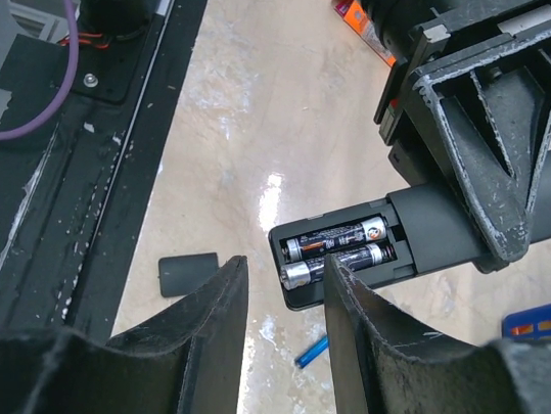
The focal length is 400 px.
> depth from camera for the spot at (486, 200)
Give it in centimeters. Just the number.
16.1
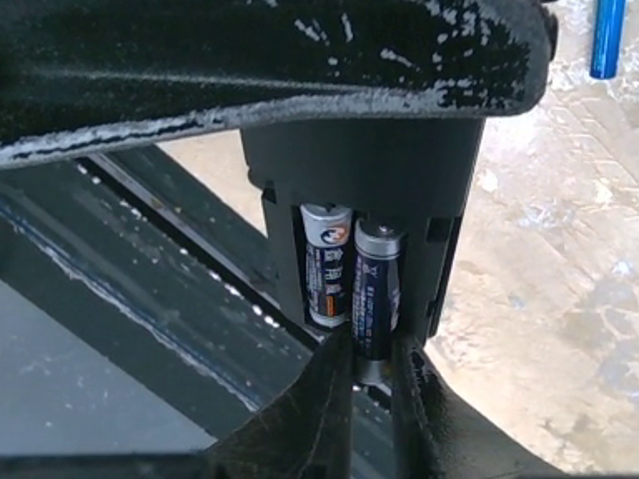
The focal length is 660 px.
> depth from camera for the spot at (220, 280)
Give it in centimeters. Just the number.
36.8
